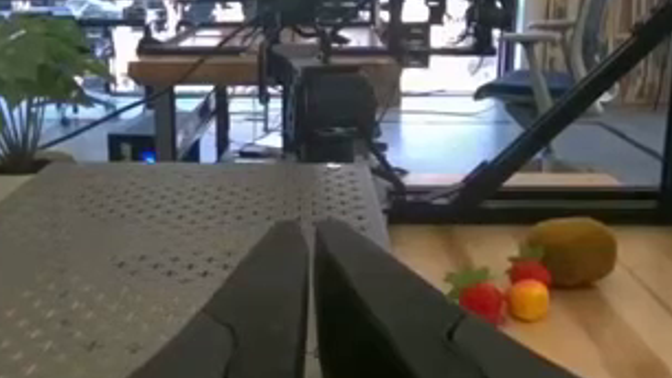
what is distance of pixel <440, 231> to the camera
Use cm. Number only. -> 74
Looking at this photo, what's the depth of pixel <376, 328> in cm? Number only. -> 7
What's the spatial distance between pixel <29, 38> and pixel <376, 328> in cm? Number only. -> 55
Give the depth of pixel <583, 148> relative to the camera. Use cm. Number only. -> 343
